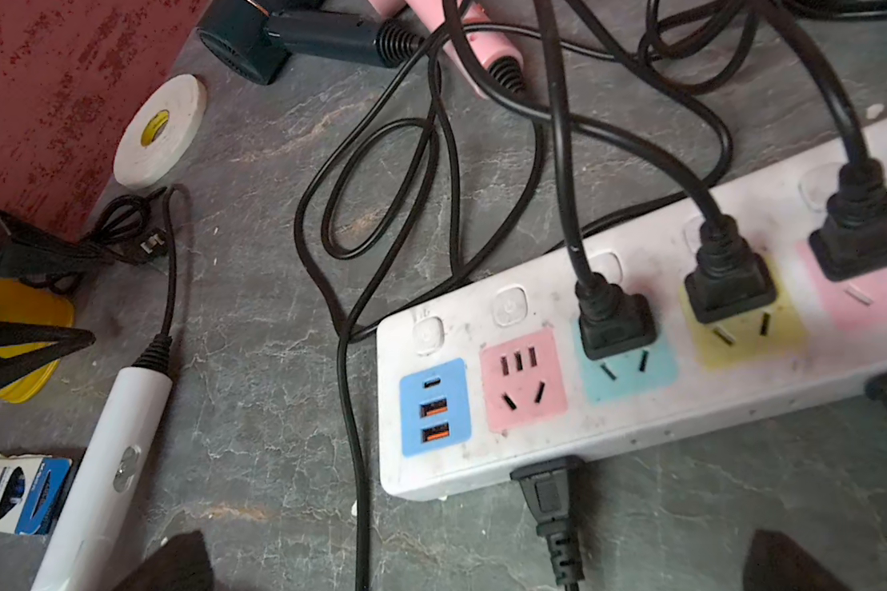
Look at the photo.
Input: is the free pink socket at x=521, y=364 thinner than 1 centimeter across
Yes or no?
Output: no
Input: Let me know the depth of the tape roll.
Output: approx. 55.0 centimeters
